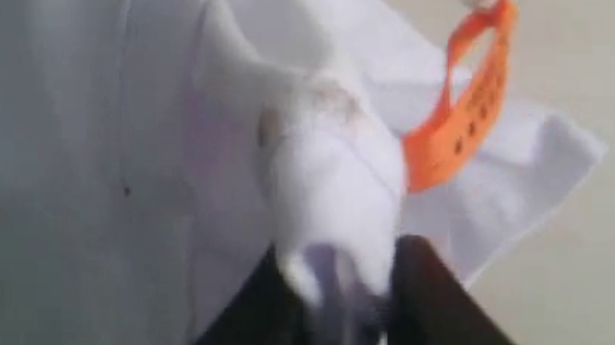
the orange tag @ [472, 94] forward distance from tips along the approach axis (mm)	205
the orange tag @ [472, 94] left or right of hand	right
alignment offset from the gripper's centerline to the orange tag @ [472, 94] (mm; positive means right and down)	(58, 46)
